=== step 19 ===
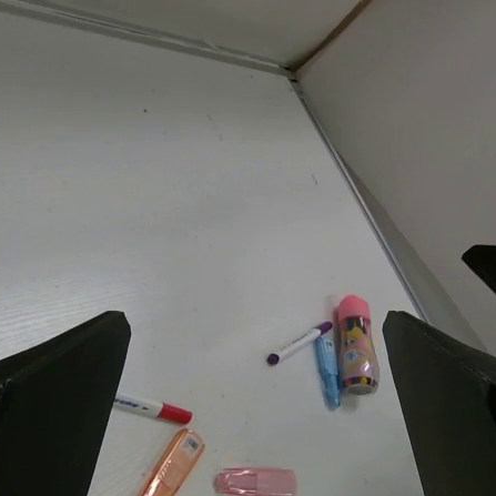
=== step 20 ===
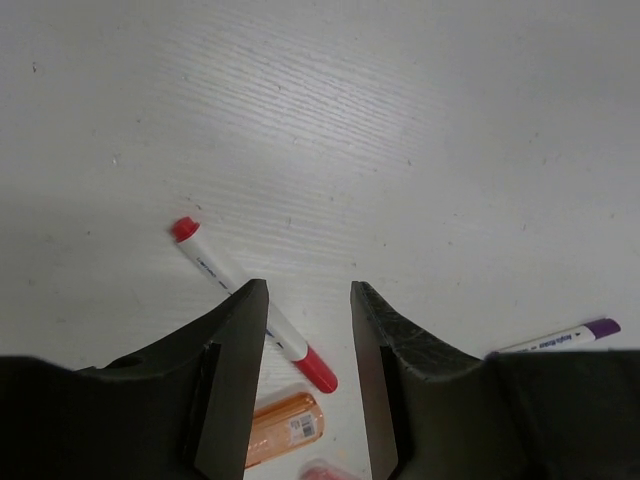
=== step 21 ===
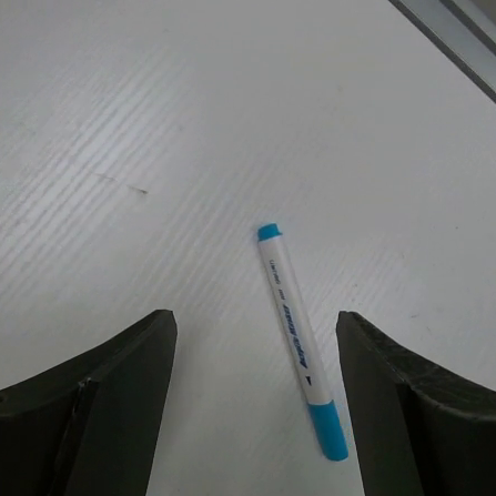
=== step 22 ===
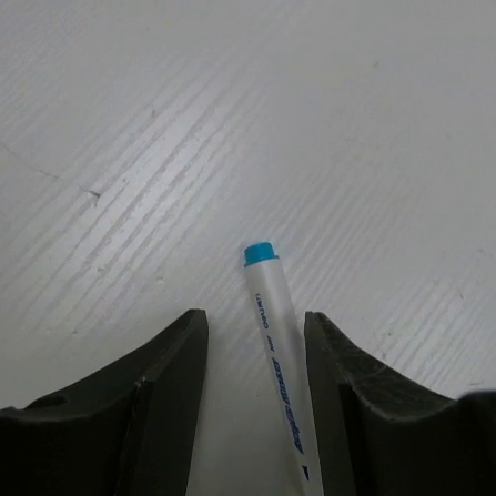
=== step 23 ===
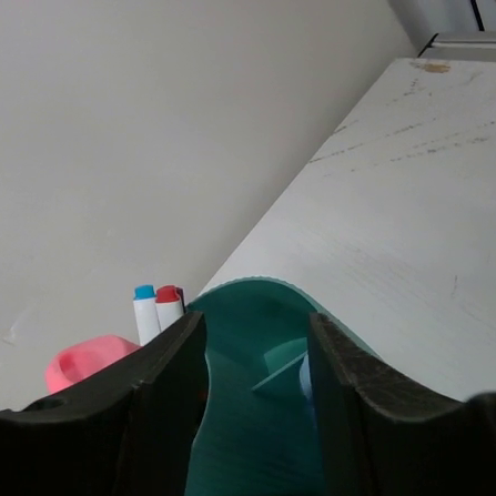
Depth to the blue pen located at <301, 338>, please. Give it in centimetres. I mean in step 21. 21.4
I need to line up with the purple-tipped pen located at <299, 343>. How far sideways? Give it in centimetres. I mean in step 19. 3.9 to the right
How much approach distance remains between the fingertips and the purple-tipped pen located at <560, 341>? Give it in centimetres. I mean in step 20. 4.4
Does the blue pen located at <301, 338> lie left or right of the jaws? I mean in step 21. right
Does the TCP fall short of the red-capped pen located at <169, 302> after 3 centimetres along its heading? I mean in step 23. Yes
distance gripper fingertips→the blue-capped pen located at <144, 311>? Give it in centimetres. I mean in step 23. 10.2
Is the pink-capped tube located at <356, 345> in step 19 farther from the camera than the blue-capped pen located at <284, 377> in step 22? Yes
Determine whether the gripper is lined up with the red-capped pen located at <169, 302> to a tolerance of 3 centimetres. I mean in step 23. No
